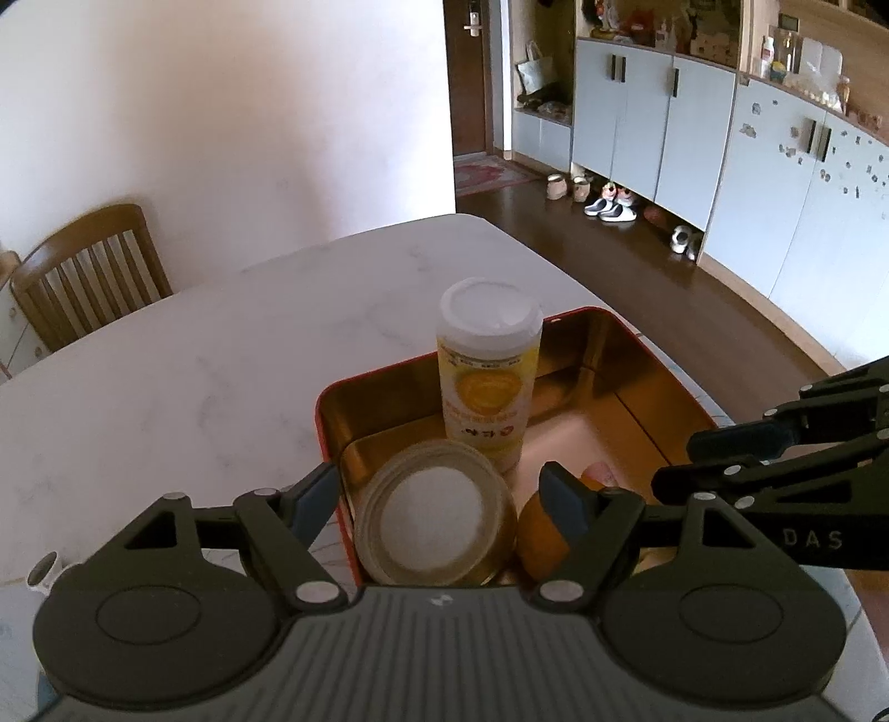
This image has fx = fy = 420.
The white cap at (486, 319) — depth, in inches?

6.5 inches.

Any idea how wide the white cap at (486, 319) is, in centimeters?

4.2 centimeters.

